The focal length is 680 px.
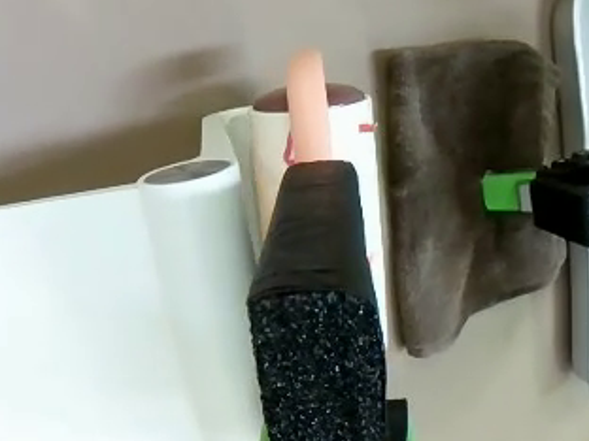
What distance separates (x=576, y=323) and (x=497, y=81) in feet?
0.792

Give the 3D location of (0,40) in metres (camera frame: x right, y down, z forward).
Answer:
(-0.096, -0.060, 0.206)

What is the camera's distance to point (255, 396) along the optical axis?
0.591 feet

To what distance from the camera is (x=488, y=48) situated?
1.248ft

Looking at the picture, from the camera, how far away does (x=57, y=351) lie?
7.63 inches

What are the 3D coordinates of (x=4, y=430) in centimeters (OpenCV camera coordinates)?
(-9.6, 6.9, 20.5)

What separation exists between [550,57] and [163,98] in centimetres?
32.6

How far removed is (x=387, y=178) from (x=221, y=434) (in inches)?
7.69

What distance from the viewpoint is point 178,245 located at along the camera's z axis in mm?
166

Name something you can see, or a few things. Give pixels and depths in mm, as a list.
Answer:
- stand (74, 342): 192 mm
- roller (312, 95): 167 mm

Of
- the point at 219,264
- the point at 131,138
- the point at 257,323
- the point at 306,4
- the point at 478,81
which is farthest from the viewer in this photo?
the point at 478,81

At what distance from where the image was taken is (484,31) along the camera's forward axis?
1.318 feet

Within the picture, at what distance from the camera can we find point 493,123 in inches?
15.51

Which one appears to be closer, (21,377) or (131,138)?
(21,377)

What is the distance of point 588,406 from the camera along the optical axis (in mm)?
602

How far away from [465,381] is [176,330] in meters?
0.297

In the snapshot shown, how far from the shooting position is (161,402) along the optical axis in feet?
0.639

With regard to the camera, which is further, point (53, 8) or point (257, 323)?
point (53, 8)
